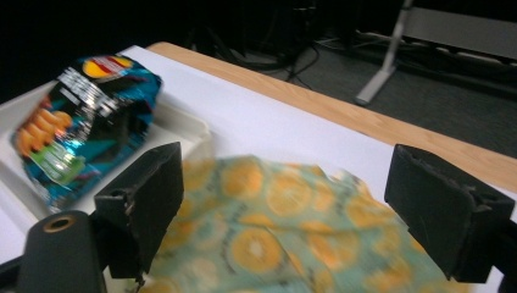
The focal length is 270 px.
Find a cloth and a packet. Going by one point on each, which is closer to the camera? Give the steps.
Cloth: pixel (281, 228), depth ~ 25.2 cm
Packet: pixel (81, 132), depth ~ 30.2 cm
Compare the depths: 25.2 < 30.2
Closer to the camera: cloth
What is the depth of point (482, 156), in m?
0.367
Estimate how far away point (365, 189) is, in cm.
25.5
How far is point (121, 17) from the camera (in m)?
1.205
